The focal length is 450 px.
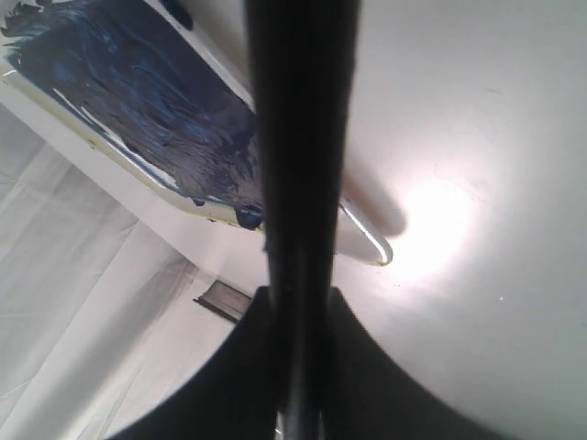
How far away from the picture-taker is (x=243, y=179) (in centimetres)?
26.5

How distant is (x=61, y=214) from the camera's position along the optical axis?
698mm

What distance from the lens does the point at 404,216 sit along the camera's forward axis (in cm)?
20.1

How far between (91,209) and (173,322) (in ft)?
1.539

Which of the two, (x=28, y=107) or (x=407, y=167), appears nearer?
(x=407, y=167)

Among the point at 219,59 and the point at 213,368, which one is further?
the point at 219,59

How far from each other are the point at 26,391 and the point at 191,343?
0.495 m

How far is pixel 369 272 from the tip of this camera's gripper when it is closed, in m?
0.195

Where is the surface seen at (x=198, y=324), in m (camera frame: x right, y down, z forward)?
(-0.257, 0.339, 1.231)

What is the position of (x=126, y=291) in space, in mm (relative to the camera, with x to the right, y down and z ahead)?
(-334, 183, 908)

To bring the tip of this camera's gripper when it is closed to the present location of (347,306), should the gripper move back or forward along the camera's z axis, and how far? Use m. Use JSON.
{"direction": "back", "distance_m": 0.021}

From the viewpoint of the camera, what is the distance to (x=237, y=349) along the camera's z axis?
0.261 ft

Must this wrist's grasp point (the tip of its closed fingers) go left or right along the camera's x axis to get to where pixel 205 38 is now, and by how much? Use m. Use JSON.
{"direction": "left", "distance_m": 0.029}

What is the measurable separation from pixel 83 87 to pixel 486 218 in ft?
0.777

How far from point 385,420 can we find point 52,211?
0.723 m

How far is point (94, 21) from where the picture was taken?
0.190m

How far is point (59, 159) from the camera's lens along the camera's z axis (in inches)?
25.74

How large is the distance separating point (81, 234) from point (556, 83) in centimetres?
76.8

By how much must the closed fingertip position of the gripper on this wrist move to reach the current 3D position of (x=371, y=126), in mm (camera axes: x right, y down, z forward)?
(25, -57, 34)

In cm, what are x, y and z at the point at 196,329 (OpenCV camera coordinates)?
(-26.2, 35.4, 123.3)

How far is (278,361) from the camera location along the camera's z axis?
3.20 inches

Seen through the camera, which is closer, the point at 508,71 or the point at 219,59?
the point at 508,71

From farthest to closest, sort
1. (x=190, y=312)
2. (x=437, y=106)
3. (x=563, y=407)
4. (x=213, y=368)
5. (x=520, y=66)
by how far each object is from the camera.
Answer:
1. (x=190, y=312)
2. (x=563, y=407)
3. (x=437, y=106)
4. (x=520, y=66)
5. (x=213, y=368)

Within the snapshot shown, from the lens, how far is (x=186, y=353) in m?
1.239

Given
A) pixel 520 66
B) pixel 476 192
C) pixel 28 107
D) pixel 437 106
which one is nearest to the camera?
pixel 520 66

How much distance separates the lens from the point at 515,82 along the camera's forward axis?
0.350 ft

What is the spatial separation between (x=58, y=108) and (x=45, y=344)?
0.585 metres
